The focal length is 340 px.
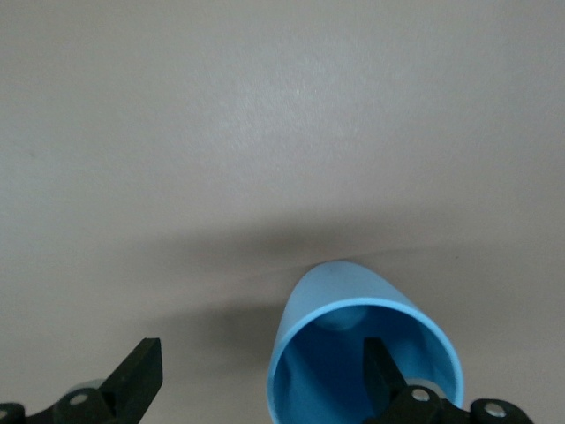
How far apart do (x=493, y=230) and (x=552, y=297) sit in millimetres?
59

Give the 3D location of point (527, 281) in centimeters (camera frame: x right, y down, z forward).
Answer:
(15.3, 4.1, 21.5)

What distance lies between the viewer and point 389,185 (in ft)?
0.681

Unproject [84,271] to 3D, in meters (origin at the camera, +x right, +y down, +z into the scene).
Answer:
(-0.132, 0.037, 0.222)

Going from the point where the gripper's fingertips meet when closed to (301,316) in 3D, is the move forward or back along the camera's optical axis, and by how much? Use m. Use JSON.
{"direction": "back", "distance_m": 0.027}

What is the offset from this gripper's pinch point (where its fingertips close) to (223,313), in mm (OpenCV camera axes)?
(-30, 2, 60)

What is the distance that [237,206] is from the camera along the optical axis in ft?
0.697

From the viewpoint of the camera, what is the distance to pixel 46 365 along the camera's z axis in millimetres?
234

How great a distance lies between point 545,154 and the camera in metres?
0.202

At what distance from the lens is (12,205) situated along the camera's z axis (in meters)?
0.216

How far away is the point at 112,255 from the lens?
220 millimetres

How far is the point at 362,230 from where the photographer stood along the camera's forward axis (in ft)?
0.697

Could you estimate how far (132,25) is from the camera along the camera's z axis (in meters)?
0.197

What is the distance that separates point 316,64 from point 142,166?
0.398ft

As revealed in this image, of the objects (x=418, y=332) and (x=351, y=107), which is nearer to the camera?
(x=418, y=332)

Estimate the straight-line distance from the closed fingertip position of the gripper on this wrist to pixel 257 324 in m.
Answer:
0.062

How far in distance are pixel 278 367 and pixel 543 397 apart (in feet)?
0.649

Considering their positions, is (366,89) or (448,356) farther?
(366,89)

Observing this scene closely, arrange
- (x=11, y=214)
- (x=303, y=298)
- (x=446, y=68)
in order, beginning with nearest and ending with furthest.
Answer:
(x=303, y=298)
(x=446, y=68)
(x=11, y=214)

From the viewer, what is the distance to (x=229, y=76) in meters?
0.200

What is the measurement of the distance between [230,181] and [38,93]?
5.01 inches

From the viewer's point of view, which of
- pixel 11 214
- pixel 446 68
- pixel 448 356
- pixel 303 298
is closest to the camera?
pixel 448 356

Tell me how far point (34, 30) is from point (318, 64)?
16.7 cm

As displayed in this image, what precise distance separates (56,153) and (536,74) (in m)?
0.290

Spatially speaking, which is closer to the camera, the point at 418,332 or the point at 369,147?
the point at 418,332

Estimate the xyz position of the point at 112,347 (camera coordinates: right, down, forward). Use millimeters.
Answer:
(-117, 90, 231)

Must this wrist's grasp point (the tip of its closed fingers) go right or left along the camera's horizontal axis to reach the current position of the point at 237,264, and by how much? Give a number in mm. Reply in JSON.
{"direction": "left", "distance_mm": 20}
